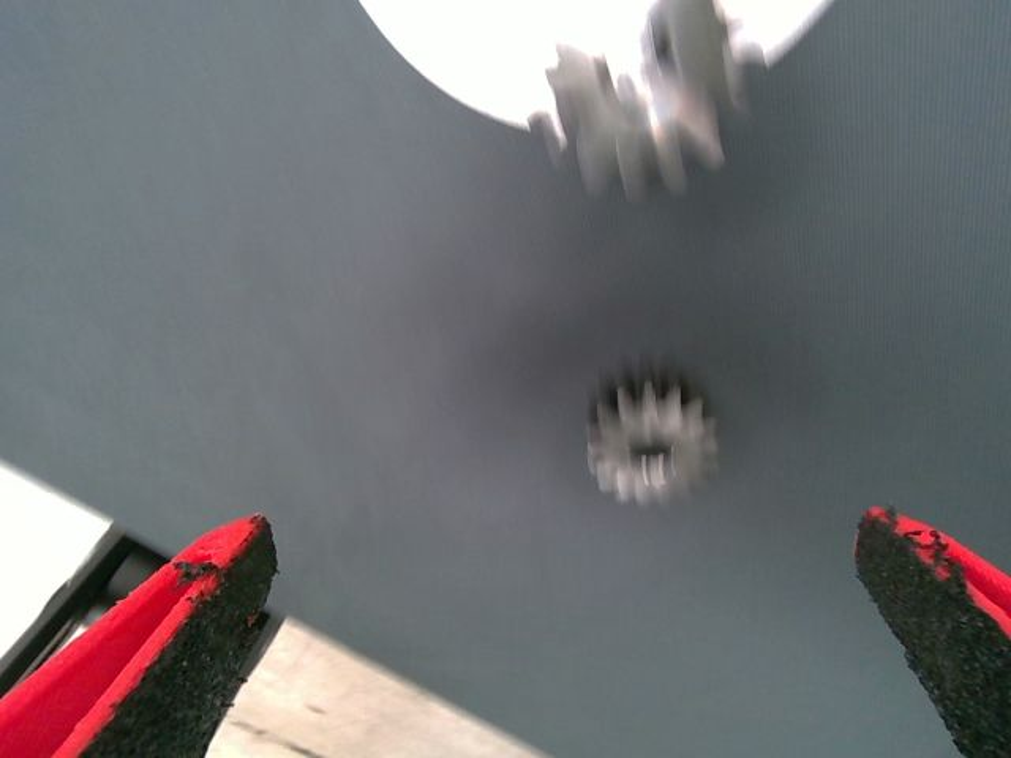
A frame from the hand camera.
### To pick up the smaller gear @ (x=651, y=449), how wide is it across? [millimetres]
about 44 mm

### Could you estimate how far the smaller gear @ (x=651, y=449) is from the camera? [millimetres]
about 202 mm

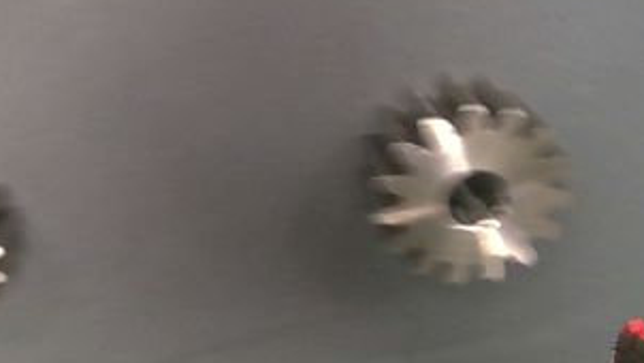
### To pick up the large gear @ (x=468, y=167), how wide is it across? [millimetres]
about 51 mm

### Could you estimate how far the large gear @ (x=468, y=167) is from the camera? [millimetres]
about 212 mm

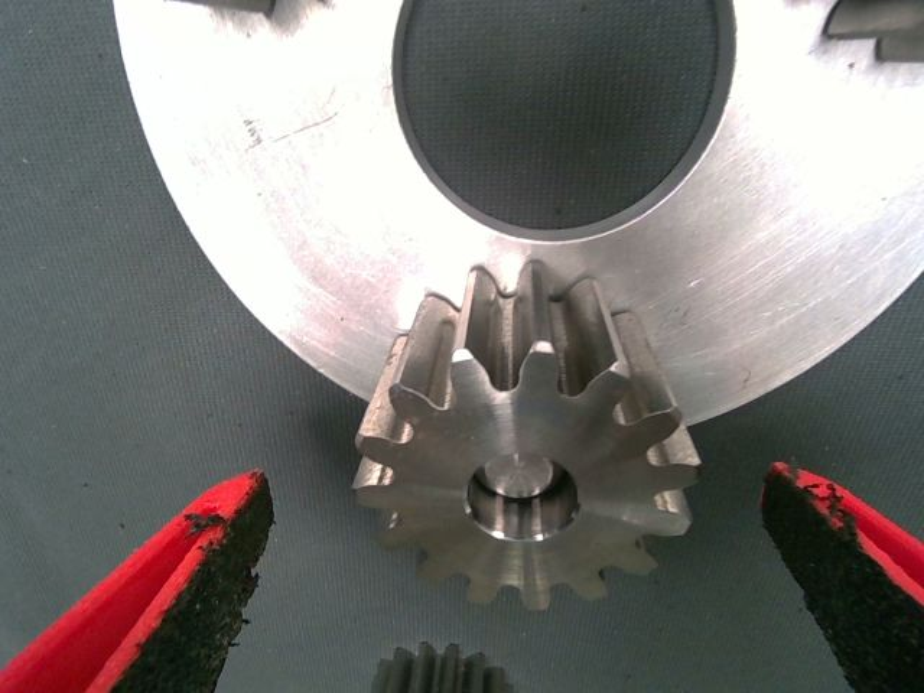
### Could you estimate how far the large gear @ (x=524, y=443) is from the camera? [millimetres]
about 78 mm

